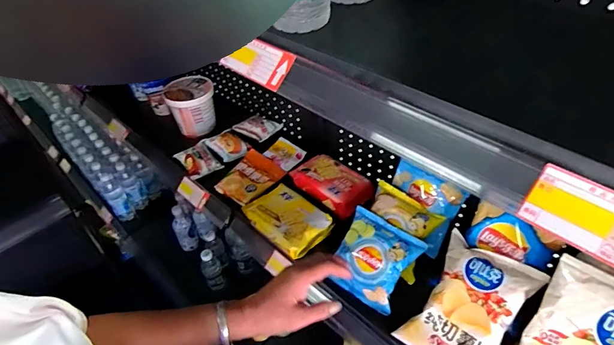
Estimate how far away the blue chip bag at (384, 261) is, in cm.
61.1
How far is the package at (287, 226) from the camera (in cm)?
68.6
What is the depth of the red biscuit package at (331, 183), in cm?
73.9
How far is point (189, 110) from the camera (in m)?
0.873
